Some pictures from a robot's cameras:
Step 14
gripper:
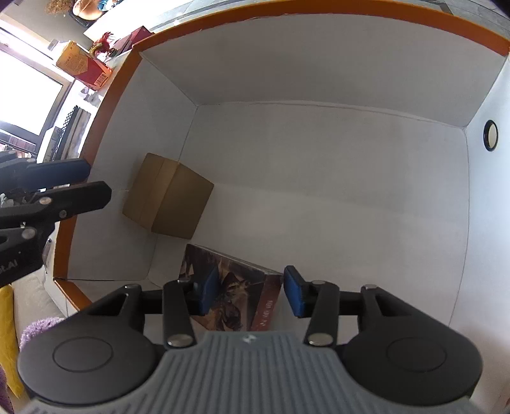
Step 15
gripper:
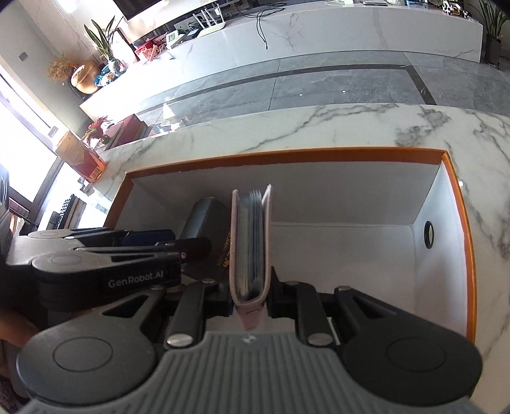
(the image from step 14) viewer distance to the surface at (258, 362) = 0.049 m.
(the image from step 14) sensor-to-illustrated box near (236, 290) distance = 0.133 m.
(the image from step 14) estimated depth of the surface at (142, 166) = 0.190 m.
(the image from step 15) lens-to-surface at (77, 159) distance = 0.440 m.
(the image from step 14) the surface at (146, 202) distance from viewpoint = 0.182 m.
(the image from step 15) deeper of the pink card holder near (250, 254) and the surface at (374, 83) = The surface at (374, 83).
